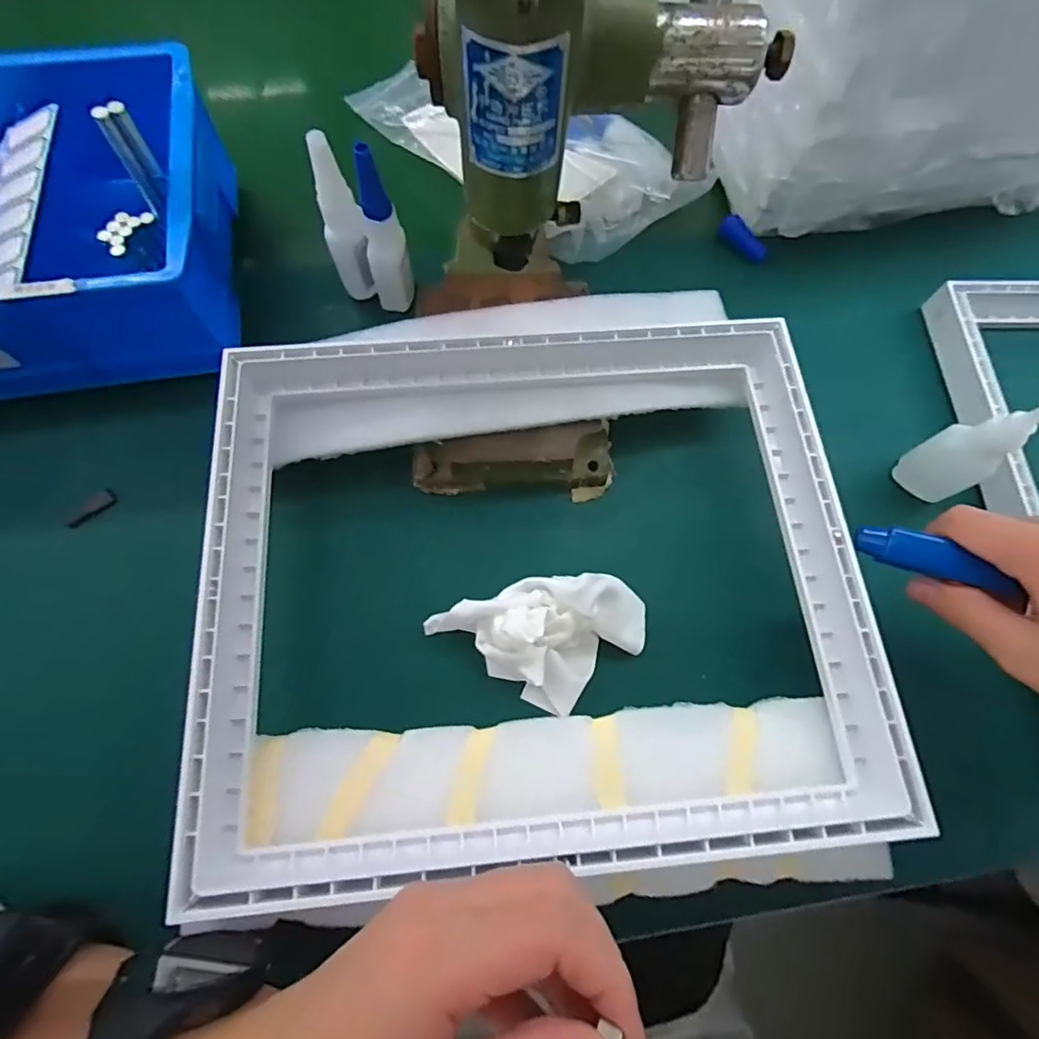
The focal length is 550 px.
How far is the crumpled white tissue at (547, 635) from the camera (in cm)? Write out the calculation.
Edges: (424, 632), (645, 632)
Actual size ≈ 12.1 cm
Size in pixels = 645 - 424 = 221 px
Depth = focal length · actual size / size in pixels = 550 · 12.1 / 221 = 30.1 cm
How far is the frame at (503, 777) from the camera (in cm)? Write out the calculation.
Edges: (176, 796), (931, 801)
Actual size ≈ 39.3 cm
Size in pixels = √((931 - 176)² + (801 - 796)²) = 755 px
Depth = focal length · actual size / size in pixels = 550 · 39.3 / 755 = 28.6 cm
